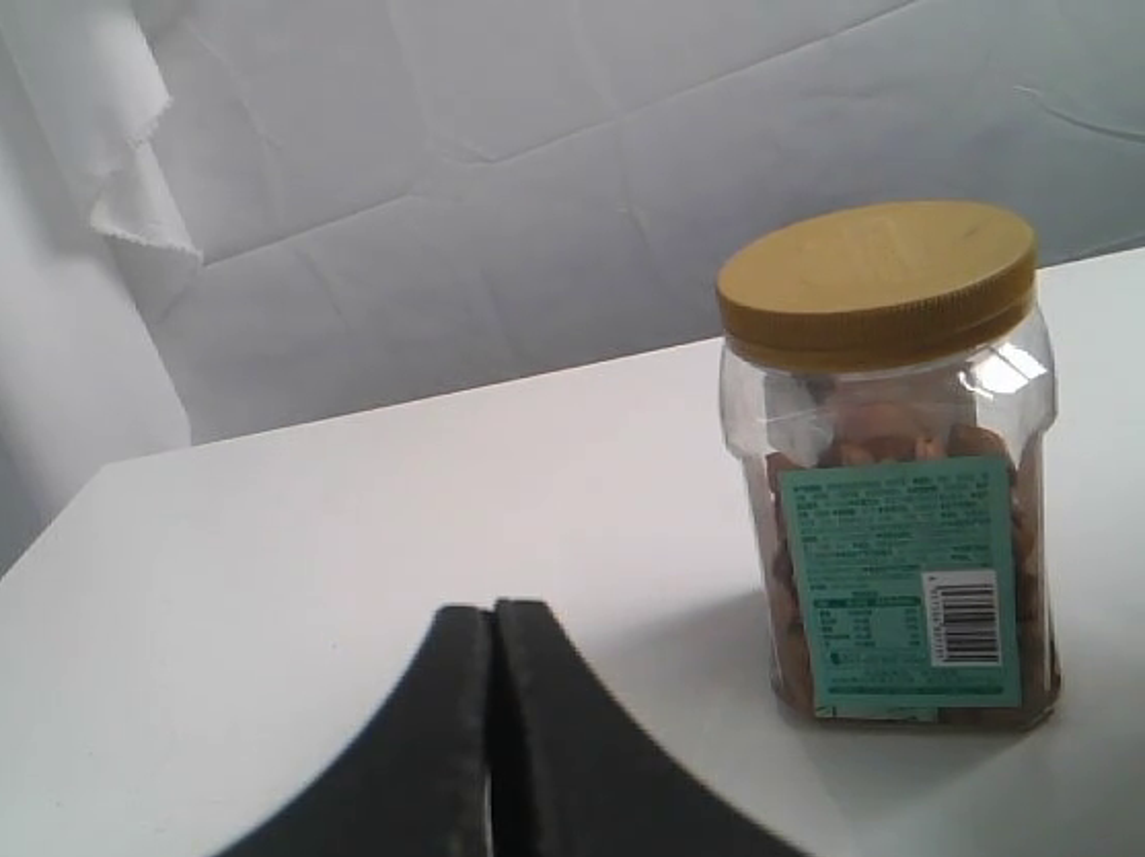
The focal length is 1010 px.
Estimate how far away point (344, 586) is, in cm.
51.5
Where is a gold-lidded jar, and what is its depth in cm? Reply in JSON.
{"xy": [891, 391], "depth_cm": 27.0}
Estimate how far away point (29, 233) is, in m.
0.746
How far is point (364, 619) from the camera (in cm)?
48.6
